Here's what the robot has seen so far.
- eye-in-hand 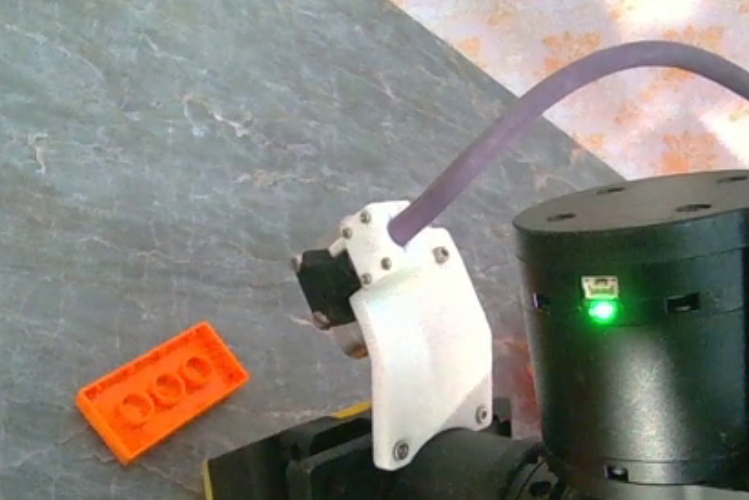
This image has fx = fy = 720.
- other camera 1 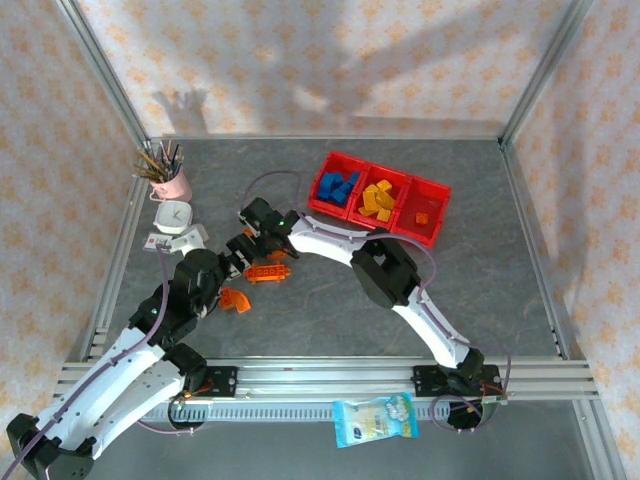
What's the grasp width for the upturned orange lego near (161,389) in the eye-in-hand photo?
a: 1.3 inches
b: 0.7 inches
a
